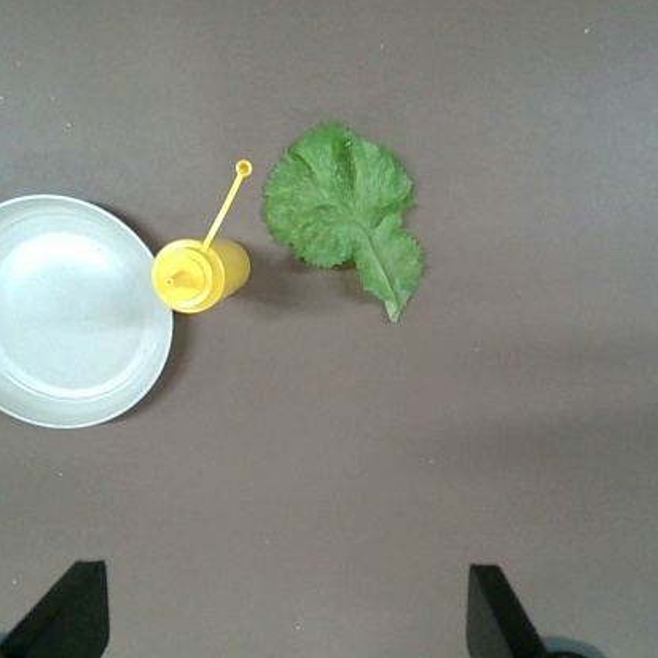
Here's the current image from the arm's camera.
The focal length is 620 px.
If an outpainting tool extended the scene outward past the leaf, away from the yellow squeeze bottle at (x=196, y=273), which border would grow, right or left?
Right
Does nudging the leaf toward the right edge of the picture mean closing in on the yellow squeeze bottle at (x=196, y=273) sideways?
No
